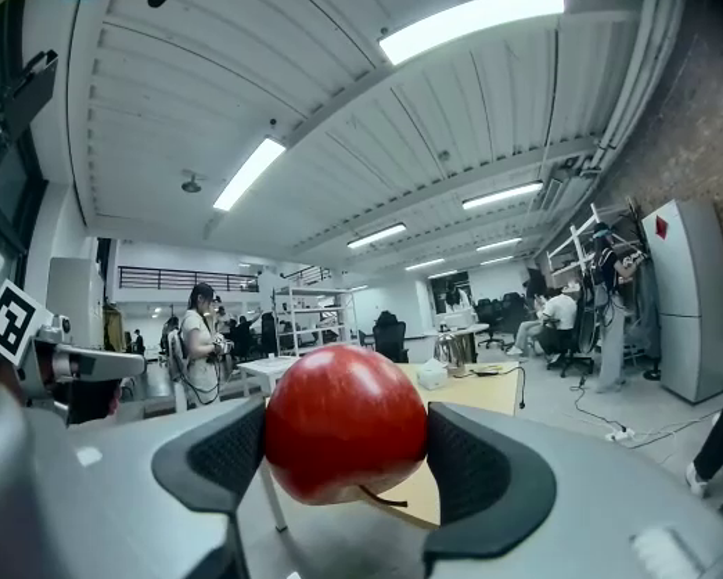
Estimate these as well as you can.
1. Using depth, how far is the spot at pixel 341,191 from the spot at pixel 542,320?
Estimated: 3.50 m.
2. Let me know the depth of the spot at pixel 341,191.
2.79 m from the camera.
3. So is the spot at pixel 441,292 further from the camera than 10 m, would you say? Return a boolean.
false
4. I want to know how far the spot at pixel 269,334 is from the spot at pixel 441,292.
The distance is about 4.51 m.
